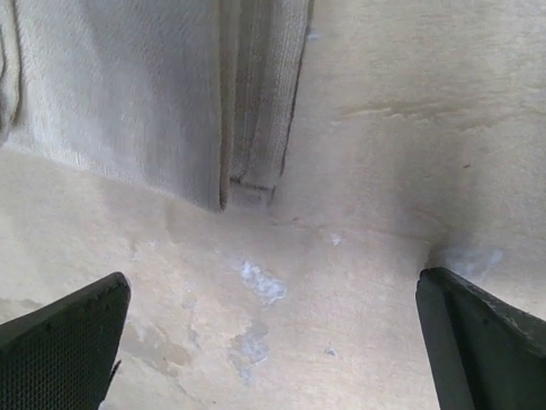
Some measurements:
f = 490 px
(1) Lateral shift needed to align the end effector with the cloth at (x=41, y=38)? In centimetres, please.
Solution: left 6.0
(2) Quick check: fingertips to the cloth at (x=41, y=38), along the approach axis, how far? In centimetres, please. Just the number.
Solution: 3.2
